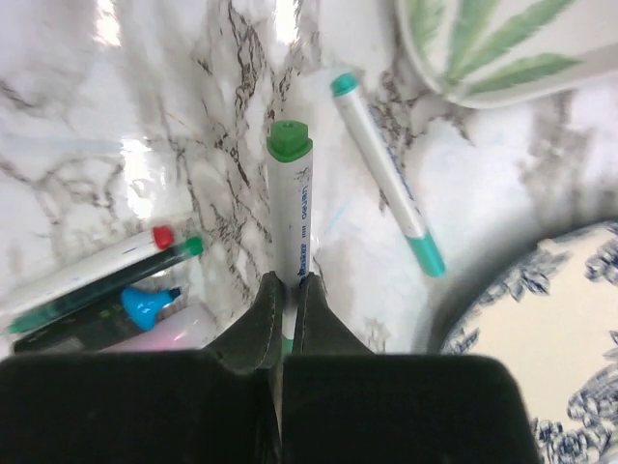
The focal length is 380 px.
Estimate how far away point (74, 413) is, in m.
0.031
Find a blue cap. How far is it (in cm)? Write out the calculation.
Position in the image: (346, 82)
Endpoints: (331, 90), (355, 78)
Size in pixels = sqrt((355 - 331)^2 + (90 - 78)^2) = 27 px
Real size ≈ 1.2 cm
Depth = focal length * real size / size in pixels = 380 * 1.2 / 27 = 16.9 cm
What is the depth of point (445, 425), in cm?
3.0
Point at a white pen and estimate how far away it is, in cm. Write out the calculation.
Position in the image: (379, 157)
Endpoints: (377, 182), (401, 170)
Size in pixels = sqrt((401 - 377)^2 + (182 - 170)^2) = 27 px
Real size ≈ 1.3 cm
Depth = focal length * real size / size in pixels = 380 * 1.3 / 27 = 18.3 cm
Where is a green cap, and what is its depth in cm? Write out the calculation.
Position in the image: (288, 142)
Endpoints: (266, 141), (312, 141)
Size in pixels = 312 - 266 = 46 px
Real size ≈ 1.2 cm
Depth = focal length * real size / size in pixels = 380 * 1.2 / 46 = 9.9 cm
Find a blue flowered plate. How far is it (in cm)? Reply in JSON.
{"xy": [546, 319], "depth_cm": 24.5}
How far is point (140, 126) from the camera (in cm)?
17.6
